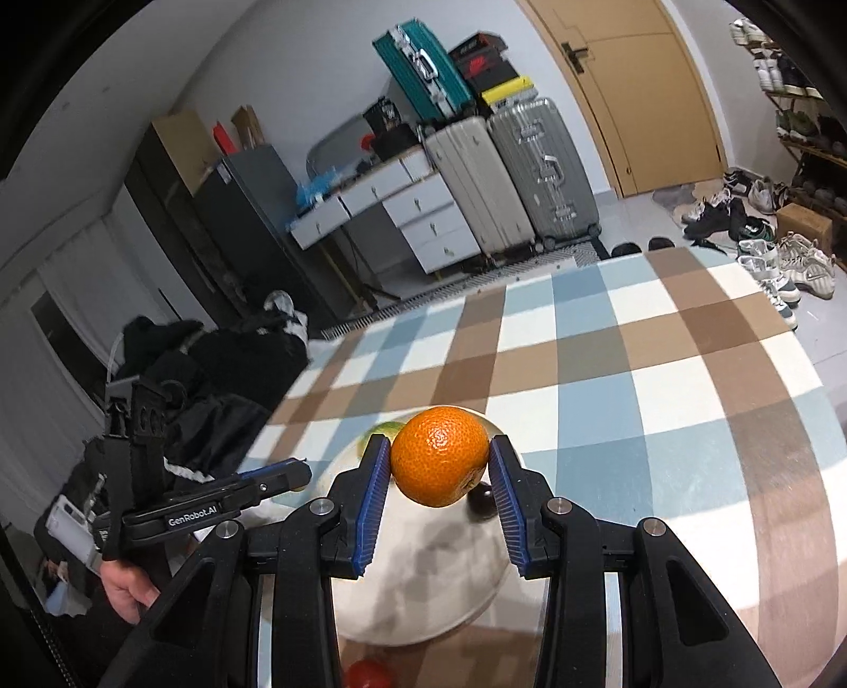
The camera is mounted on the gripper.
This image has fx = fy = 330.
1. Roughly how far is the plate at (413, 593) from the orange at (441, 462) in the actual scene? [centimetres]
From the plate at (413, 593) to the orange at (441, 462) it is 13.5 centimetres.
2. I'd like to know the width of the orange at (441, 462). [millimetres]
The width of the orange at (441, 462) is 37 millimetres.
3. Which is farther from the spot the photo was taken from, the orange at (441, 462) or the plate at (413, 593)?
Of the two, the orange at (441, 462) and the plate at (413, 593), the farther is the plate.
